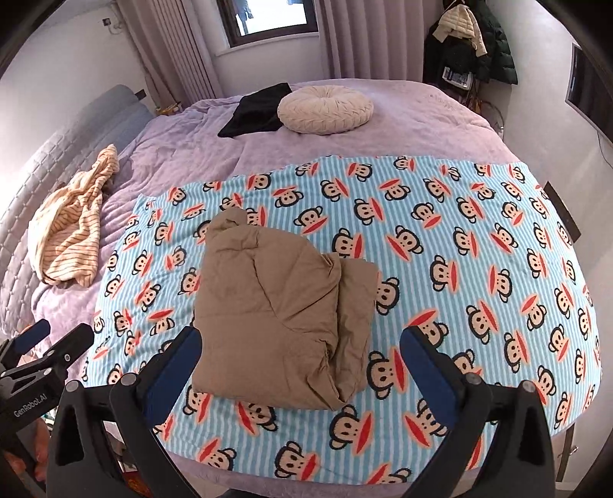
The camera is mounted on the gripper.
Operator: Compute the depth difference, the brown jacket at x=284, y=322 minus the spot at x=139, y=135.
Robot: -69.1 cm
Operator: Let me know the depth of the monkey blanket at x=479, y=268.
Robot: 41.3 cm
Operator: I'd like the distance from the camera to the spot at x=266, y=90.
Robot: 101.7 cm
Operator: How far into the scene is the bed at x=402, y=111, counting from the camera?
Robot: 79.7 cm
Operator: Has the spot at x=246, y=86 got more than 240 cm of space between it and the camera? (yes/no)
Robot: no
